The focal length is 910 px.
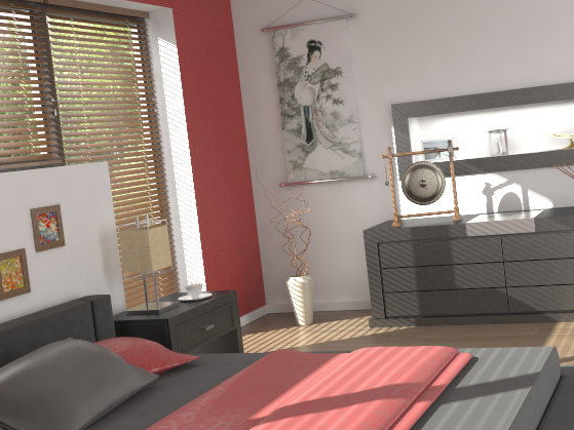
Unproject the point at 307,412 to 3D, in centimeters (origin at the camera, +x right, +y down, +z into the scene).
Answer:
(6, 61, 283)

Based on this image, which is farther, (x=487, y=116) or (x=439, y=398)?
(x=487, y=116)

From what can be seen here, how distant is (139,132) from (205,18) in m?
0.95

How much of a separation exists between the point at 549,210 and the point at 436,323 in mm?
972

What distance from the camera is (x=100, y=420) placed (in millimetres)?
3228

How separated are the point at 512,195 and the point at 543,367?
2.72 metres

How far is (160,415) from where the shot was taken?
319 centimetres

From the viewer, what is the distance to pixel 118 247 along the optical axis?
15.9 ft

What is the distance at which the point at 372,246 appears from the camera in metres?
5.58

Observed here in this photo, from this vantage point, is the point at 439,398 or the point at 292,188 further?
the point at 292,188

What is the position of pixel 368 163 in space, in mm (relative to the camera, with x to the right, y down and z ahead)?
(548, -347, 6118)

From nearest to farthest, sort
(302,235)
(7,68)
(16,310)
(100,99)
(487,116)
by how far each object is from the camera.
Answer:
1. (16,310)
2. (7,68)
3. (100,99)
4. (487,116)
5. (302,235)

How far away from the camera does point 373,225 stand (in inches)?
242

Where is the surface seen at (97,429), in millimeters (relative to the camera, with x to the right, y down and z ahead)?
(-633, 717, 3121)

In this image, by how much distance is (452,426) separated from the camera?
267 centimetres

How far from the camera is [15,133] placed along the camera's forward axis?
4699mm

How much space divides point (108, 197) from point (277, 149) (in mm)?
1845

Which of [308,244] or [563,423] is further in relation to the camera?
[308,244]

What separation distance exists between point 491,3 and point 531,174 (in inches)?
43.9

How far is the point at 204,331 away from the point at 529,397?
7.21ft

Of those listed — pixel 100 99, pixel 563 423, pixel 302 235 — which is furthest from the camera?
pixel 302 235

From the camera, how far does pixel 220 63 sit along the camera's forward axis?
6.20 m

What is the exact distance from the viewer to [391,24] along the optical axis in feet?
19.5
